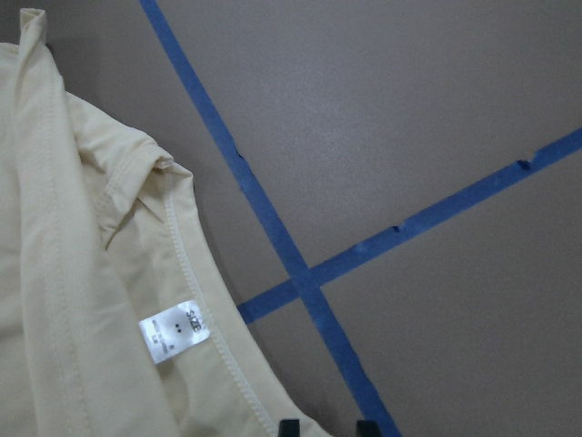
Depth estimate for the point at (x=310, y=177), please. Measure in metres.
0.222 metres, roughly.
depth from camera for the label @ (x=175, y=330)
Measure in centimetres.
19.0 centimetres.
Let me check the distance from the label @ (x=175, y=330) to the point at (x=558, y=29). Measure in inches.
Roughly 10.8 inches in a straight line.
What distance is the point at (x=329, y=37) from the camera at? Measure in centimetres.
26.2 centimetres.
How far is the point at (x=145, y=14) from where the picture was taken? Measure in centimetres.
28.6 centimetres from the camera.
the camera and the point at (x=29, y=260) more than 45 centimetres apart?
No.
